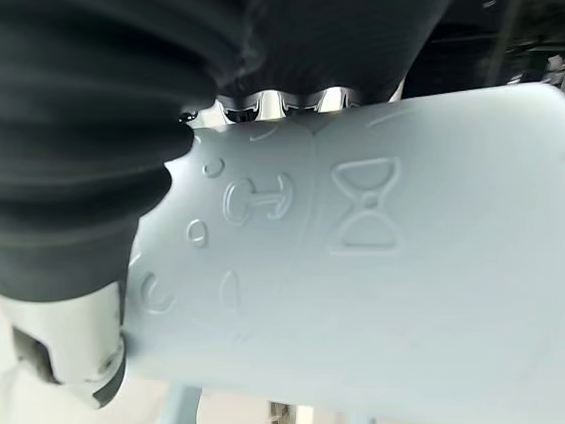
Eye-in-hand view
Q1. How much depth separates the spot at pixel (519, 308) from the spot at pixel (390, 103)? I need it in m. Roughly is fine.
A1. approximately 0.02 metres

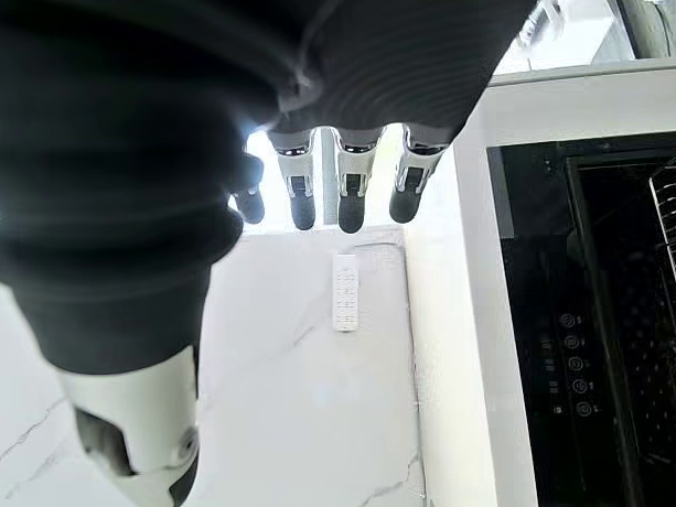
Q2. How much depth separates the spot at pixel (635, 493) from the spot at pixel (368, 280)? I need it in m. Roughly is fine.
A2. approximately 0.57 metres

